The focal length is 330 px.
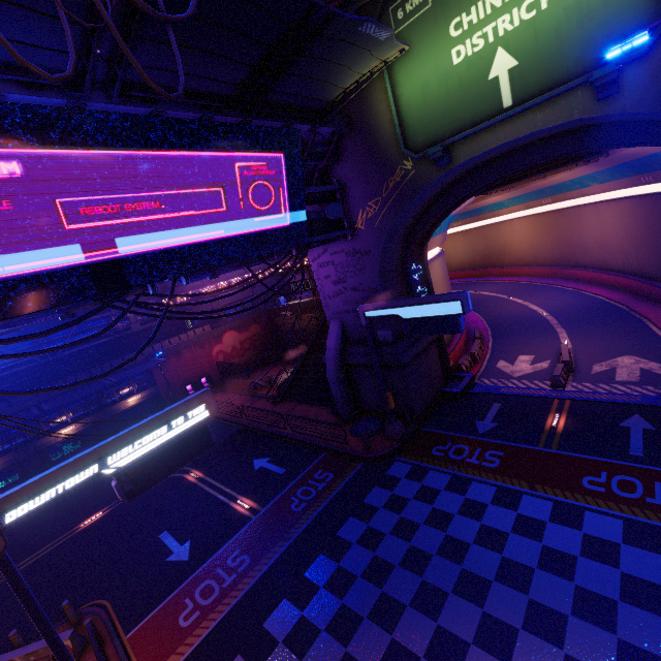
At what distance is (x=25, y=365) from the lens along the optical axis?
76.9 feet

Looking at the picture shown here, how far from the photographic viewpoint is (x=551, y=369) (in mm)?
19906

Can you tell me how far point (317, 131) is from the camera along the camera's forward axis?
14469mm

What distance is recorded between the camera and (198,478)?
19469 mm

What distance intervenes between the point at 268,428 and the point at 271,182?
53.2 ft

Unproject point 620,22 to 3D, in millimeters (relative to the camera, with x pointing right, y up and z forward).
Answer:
(7677, 8169, 8758)

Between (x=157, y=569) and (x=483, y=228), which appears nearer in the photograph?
(x=157, y=569)

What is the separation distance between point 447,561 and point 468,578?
30.8 inches

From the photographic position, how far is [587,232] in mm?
32625

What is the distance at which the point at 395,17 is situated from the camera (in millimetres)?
12055

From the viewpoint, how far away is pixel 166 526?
1617cm

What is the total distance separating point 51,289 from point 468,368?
21731 millimetres

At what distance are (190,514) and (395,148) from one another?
65.1 ft

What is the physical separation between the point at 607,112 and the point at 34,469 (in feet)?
125

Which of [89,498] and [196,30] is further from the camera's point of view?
[89,498]

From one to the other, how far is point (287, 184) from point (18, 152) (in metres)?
7.91

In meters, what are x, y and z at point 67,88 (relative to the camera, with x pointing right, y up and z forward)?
(-6.05, 5.57, 7.61)

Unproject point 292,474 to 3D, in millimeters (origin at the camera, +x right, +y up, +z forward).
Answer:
(-1966, -7513, 17234)

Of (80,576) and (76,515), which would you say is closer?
(80,576)

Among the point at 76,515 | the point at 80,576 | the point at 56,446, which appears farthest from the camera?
the point at 56,446

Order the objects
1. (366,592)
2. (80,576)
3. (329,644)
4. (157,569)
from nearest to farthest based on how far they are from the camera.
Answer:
(329,644) < (366,592) < (157,569) < (80,576)

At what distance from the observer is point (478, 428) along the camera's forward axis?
54.2 ft

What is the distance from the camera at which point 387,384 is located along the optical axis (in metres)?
18.9
